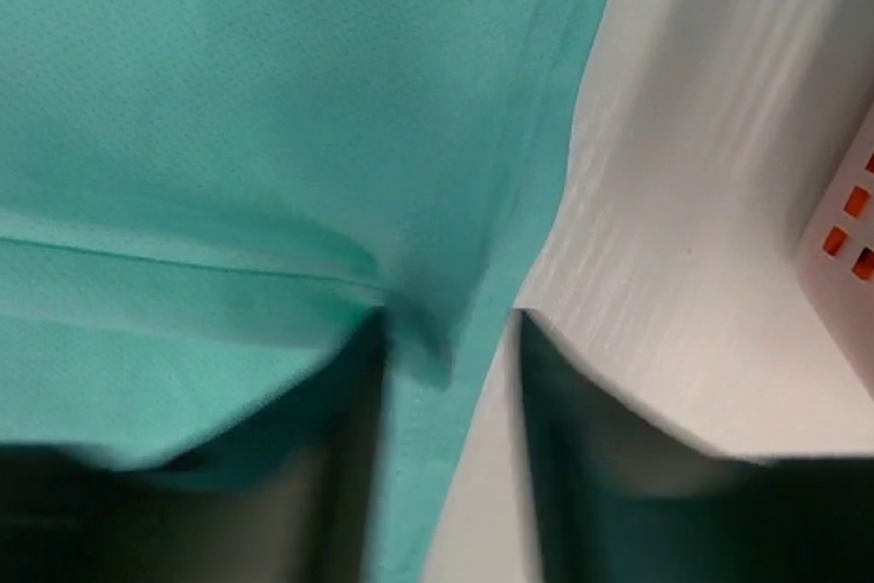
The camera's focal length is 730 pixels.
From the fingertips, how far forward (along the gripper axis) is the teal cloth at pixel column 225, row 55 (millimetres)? 31
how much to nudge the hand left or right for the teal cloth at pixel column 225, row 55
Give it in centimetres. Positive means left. 4.2
